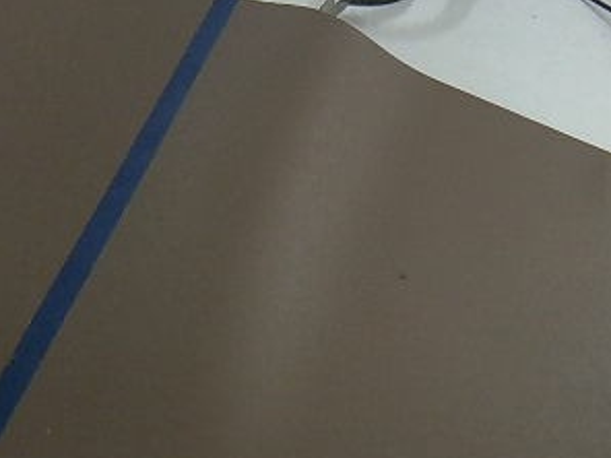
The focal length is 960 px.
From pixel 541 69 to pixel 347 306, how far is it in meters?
0.321

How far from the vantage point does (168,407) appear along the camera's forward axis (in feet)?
1.159

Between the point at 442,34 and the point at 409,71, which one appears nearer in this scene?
the point at 409,71

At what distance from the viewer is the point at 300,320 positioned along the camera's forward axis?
383 millimetres

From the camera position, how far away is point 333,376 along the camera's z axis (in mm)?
372

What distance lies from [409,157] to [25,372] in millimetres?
190

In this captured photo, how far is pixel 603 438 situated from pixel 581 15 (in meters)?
0.391

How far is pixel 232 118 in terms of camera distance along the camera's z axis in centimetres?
43.3

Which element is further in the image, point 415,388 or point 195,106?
point 195,106

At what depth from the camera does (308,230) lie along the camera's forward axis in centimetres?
40.8

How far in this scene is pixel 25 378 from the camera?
35.0cm

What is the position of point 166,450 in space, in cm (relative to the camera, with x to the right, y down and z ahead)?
(-4.9, 7.9, 34.4)

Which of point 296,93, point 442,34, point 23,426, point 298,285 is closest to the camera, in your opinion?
point 23,426

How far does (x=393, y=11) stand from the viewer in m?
0.645

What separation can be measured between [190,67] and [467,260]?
149mm

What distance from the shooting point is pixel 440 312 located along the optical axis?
398mm

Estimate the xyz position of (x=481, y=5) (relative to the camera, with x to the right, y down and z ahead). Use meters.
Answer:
(0.121, -0.153, 0.665)

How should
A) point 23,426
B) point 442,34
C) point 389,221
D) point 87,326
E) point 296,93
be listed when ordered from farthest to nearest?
1. point 442,34
2. point 296,93
3. point 389,221
4. point 87,326
5. point 23,426

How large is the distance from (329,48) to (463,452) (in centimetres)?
20.6

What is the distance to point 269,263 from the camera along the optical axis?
1.297ft

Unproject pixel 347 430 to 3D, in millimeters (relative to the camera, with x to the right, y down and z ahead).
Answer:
(16, 76, 361)

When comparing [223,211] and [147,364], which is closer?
[147,364]

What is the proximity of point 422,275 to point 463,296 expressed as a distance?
0.065 ft
